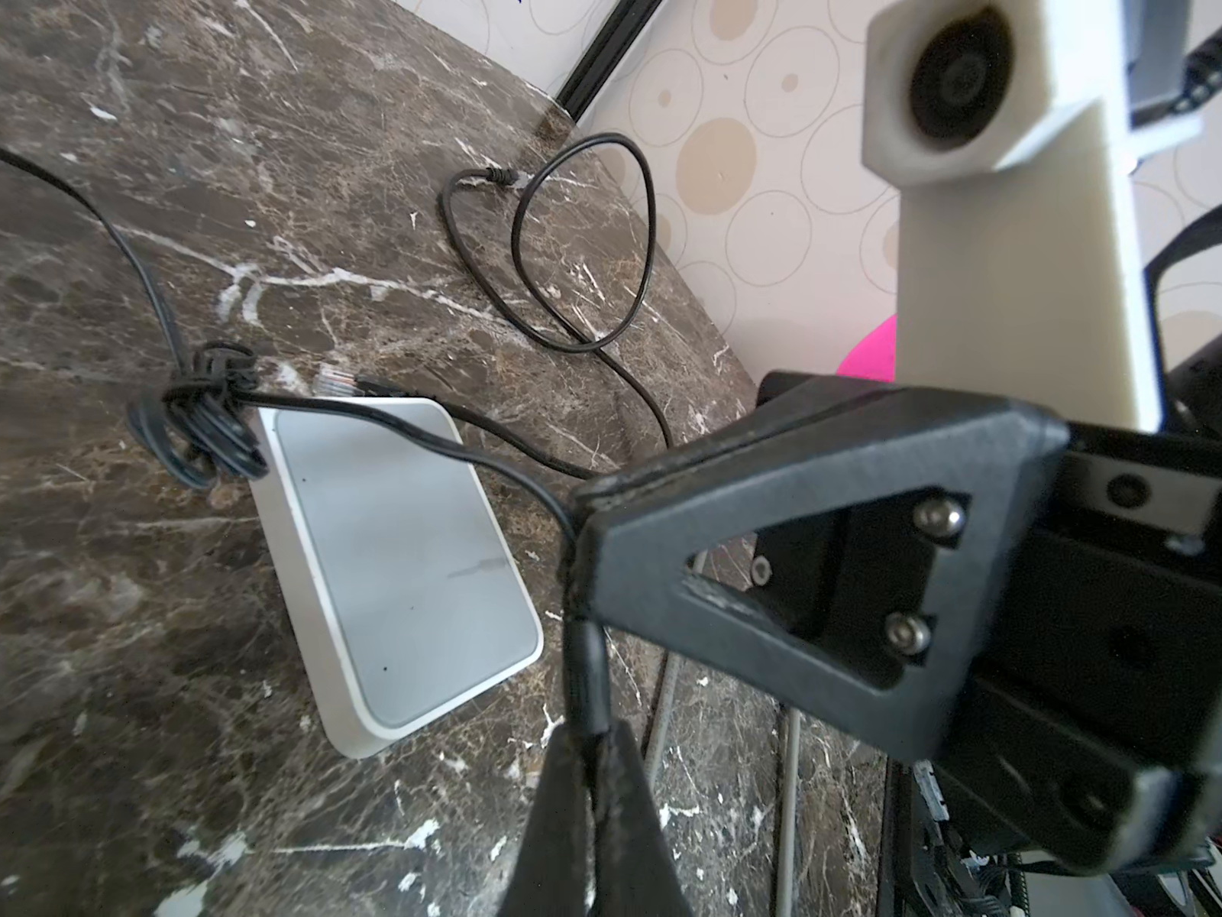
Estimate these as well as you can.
Question: is the white box at x=401, y=556 more than 10 centimetres across
Answer in JSON.
Answer: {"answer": false}

Question: does moving the white box at x=401, y=556 to the black plug mean bringing it closer to the camera or farther from the camera? Answer in JSON.
Answer: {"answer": "closer"}

